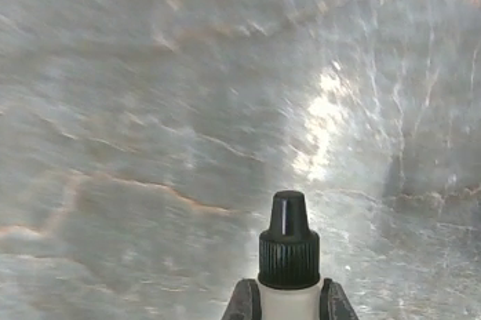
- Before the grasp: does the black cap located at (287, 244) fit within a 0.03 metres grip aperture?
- yes
